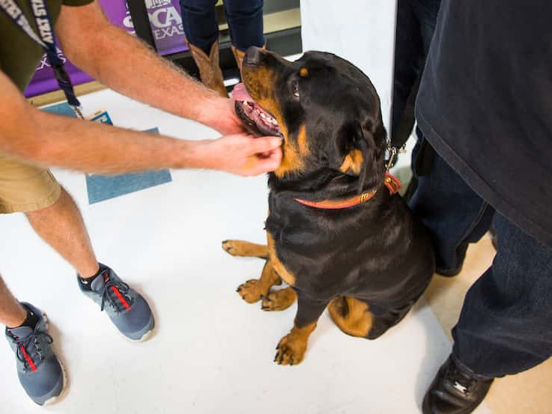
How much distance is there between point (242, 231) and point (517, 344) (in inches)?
57.3

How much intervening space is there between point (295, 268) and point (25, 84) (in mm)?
1071

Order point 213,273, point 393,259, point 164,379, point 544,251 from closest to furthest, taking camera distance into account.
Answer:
point 544,251, point 393,259, point 164,379, point 213,273

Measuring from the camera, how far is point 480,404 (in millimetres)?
1782

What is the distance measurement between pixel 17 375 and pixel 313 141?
176 centimetres

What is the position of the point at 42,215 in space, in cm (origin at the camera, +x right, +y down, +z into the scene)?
(-99, 3, 170)

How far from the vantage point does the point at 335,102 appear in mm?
1286

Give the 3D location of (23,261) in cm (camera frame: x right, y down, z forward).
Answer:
(-144, 31, 229)

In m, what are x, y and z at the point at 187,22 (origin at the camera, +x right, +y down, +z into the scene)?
(-0.60, -1.25, 2.72)

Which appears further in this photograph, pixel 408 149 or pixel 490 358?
pixel 408 149

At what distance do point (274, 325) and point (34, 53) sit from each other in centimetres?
150

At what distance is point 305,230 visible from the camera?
1.46 m

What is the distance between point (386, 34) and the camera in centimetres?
199

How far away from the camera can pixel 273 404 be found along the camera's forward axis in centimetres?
179

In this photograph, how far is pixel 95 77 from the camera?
1.54 m

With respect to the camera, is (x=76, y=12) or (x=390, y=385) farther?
(x=390, y=385)

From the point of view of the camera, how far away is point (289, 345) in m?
1.87

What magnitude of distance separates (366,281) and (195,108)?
0.94 meters

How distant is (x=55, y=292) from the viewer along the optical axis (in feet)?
7.07

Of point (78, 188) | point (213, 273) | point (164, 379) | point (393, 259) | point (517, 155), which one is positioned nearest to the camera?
point (517, 155)

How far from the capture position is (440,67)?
1.17 m

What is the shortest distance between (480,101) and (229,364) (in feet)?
5.00

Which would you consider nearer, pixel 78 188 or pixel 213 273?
pixel 213 273
